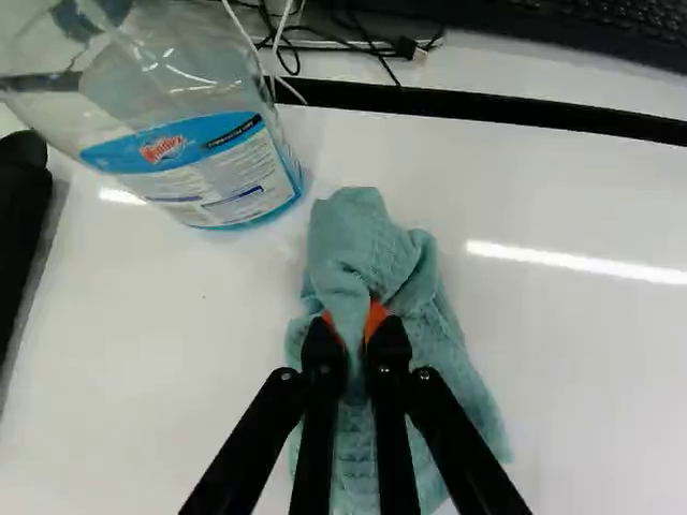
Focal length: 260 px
depth separation the bottle at x=199, y=138 to the table at x=161, y=355 ... 8 cm
camera depth of the towel at x=370, y=248 ... 15 cm
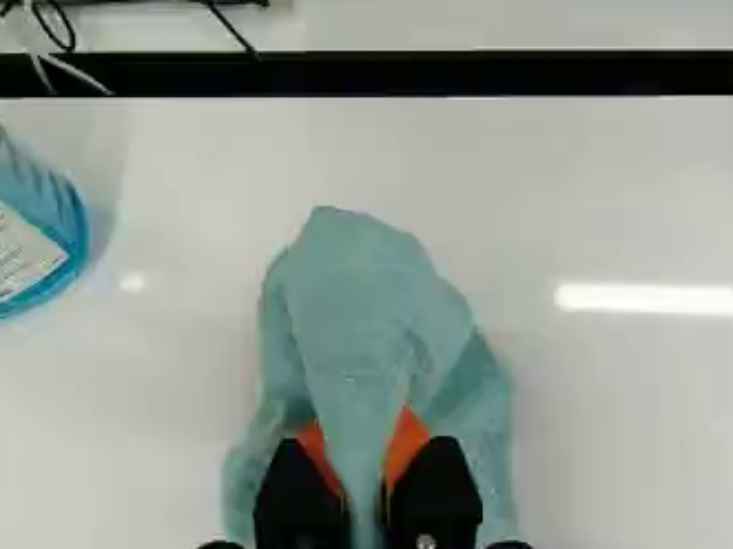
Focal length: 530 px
camera depth of the surface at x=67, y=100 ... 32 cm
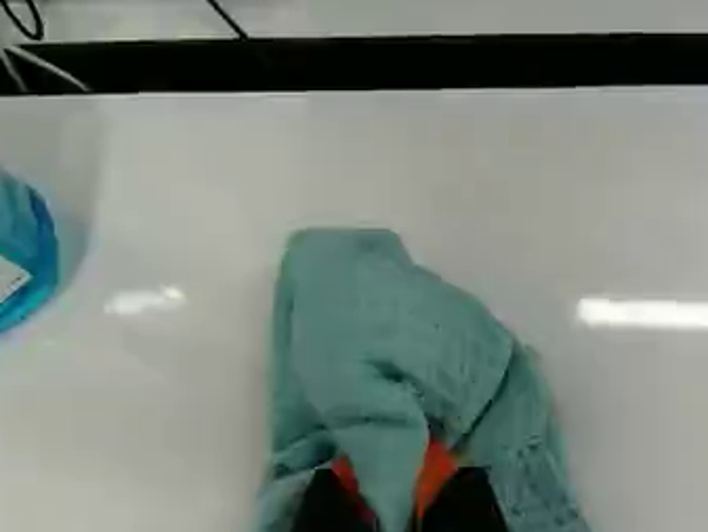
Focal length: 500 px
camera depth of the towel at x=358, y=314 ... 15 cm
